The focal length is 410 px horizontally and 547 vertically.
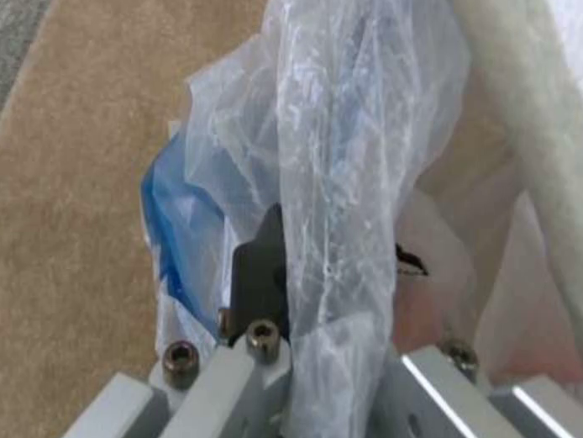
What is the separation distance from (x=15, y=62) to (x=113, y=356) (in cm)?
27.8

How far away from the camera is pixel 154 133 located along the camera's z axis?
448 millimetres

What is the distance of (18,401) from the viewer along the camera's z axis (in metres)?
0.319

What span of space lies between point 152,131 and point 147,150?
0.067 feet

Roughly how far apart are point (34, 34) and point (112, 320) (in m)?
0.279

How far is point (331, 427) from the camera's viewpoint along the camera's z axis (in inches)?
3.62

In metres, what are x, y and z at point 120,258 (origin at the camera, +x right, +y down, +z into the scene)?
(-0.169, 0.029, 0.388)

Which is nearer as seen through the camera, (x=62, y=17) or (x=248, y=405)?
(x=248, y=405)

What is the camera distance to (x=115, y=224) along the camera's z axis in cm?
39.8

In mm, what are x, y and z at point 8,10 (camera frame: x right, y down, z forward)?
(-331, -184, 451)

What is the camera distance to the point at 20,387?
1.059 feet

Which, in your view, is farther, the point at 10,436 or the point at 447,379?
the point at 10,436

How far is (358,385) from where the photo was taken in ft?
0.308

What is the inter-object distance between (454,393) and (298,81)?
0.068m

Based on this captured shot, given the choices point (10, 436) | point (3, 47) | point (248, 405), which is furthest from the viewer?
point (3, 47)

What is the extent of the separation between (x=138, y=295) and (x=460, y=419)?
0.352 m

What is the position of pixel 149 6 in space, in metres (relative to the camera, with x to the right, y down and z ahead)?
(-0.182, -0.203, 0.512)

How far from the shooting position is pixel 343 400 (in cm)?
9.3

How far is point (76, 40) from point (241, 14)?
0.211 meters

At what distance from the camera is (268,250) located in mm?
120

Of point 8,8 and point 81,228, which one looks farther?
point 8,8

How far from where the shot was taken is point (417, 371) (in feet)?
0.294

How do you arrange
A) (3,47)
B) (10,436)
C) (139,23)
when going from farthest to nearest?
(139,23)
(3,47)
(10,436)
